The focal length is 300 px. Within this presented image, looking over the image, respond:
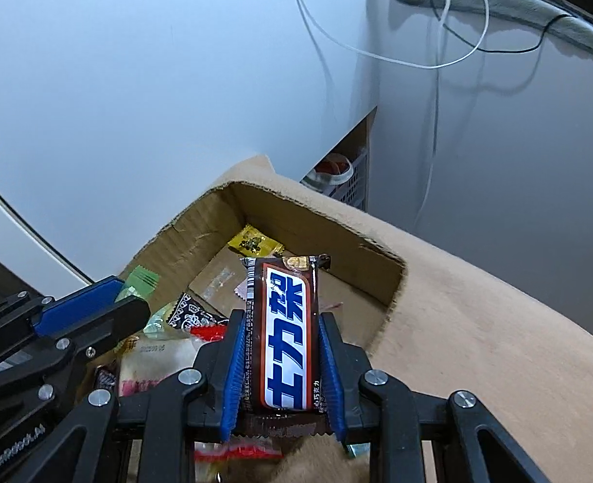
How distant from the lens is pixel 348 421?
2.60 inches

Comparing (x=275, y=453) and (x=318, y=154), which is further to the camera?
(x=318, y=154)

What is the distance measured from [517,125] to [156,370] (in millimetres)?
638

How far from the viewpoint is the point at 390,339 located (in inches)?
8.06

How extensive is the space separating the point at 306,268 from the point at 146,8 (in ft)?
0.845

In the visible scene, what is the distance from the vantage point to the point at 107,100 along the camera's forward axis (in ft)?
0.648

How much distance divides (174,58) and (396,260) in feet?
0.851

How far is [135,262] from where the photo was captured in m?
0.206

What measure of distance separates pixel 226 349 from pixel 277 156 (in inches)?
14.55

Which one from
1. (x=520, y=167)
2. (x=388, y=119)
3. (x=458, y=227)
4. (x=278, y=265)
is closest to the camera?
(x=278, y=265)

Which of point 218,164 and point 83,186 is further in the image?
point 218,164

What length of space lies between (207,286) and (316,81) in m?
0.344

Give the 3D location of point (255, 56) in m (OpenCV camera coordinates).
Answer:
(-0.045, -0.218, 0.304)

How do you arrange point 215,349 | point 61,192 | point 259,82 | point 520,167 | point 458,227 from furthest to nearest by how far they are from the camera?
point 458,227 → point 520,167 → point 259,82 → point 61,192 → point 215,349

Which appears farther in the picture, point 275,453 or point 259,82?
point 259,82

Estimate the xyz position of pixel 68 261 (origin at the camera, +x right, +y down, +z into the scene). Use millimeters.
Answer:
(-219, 19, 228)

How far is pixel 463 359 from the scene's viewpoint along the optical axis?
0.606 ft

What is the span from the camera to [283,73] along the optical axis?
350 mm

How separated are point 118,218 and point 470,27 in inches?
23.04

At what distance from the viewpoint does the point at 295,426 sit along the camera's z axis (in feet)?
0.305

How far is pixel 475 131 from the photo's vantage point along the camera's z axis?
0.492m

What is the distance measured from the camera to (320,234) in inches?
8.41

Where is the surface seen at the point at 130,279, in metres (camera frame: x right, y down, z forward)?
(-0.090, 0.020, 0.144)
